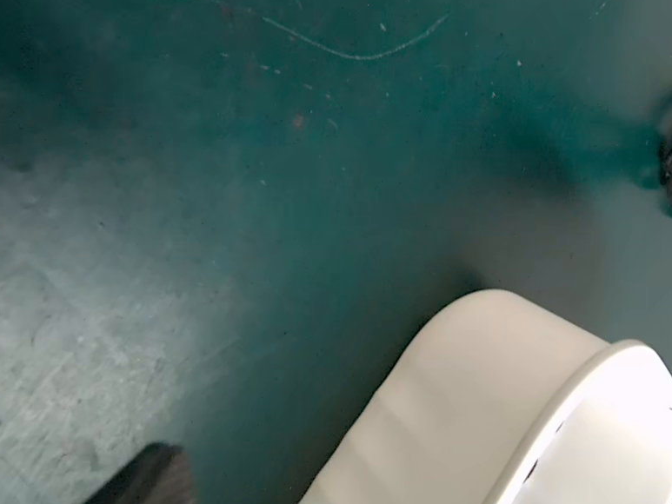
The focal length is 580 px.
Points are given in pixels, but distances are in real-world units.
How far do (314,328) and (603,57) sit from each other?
0.496 feet

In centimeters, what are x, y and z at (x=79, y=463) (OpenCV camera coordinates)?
(-6.0, 4.6, 16.5)

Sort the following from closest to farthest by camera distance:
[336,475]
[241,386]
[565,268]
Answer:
[241,386] < [336,475] < [565,268]

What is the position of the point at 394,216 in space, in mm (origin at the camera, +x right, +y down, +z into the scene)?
(20, -11, 188)

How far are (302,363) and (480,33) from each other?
0.369 ft

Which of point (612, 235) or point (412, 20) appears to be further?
point (612, 235)

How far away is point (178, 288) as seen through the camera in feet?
0.52

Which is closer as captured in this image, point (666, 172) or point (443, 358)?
point (443, 358)

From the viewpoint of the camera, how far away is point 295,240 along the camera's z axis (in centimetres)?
17.2

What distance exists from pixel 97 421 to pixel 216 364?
0.03 meters

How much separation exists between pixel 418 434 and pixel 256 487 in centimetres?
5.3

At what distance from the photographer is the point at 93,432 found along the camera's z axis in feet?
0.54

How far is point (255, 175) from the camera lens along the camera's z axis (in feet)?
0.51

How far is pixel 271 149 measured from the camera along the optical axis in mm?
155

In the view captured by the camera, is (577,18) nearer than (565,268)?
Yes

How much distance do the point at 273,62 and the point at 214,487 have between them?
0.389 ft

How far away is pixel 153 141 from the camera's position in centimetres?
13.9

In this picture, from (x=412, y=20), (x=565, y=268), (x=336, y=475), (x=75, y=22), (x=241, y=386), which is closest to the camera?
(x=75, y=22)

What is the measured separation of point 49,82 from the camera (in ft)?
0.41

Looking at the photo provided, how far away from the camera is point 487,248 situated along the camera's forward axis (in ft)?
0.73

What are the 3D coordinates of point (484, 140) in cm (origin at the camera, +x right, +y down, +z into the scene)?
(5.3, -3.7, 19.7)

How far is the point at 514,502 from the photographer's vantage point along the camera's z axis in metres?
0.28

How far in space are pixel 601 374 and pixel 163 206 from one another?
13.1 cm
